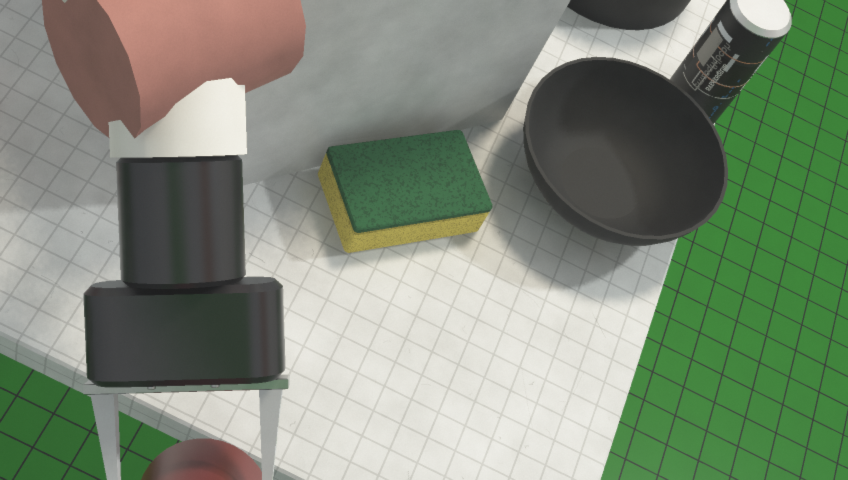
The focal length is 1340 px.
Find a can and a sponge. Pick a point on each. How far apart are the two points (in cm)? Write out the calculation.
Can: at (731, 52), depth ≈ 105.4 cm
Sponge: at (403, 190), depth ≈ 97.9 cm
Gap in the image plane ≈ 28.0 cm
Depth gap = 105.4 − 97.9 = 7.5 cm
Total distance = √(gap in the image plane² + depth gap²) = √(28.0² + 7.5²) = 29.0 cm
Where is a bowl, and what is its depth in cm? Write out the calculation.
Pixel: (623, 152)
Edges: (545, 75), (697, 227)
Apparent size = √((697 − 545)² + (227 − 75)²) = 215 px
Physical size ≈ 16.7 cm
Depth = focal length × physical size / apparent size = 1340 × 16.7 / 215 = 104.1 cm
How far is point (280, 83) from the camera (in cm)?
88.4
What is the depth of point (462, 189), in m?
0.995
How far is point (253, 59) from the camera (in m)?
0.710
